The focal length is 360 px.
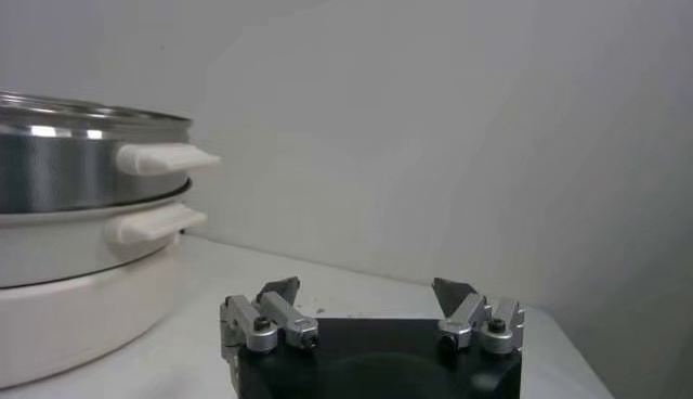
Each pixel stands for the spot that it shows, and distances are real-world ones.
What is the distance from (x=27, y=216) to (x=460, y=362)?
29.2 centimetres

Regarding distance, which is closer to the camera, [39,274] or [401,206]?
[39,274]

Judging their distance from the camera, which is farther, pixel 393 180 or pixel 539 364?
pixel 393 180

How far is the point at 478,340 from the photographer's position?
157mm

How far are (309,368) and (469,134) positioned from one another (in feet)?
1.514

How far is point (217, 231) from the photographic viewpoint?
0.641 meters

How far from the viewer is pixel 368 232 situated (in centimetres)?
58.4

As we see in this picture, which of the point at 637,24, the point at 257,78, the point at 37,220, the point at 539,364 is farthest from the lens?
the point at 257,78

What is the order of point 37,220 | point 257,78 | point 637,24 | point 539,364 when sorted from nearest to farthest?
point 37,220, point 539,364, point 637,24, point 257,78

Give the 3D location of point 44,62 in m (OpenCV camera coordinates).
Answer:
(-0.567, -0.262, 0.661)

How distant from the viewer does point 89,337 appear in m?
0.298

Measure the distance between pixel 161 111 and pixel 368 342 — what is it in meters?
0.636

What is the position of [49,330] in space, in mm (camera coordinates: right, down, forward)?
(-232, 97, 274)

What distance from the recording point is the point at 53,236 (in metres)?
0.264

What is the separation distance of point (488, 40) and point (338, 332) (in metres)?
0.479

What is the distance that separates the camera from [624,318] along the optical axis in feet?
1.743

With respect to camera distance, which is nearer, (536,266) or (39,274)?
(39,274)

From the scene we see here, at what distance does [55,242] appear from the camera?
0.873ft

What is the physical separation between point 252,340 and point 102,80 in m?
0.708

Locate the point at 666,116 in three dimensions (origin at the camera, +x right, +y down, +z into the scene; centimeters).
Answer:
(41.6, -11.5, 46.9)

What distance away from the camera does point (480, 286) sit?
56.4 cm

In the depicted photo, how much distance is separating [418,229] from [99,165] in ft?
1.397

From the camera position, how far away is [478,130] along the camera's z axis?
20.46 inches
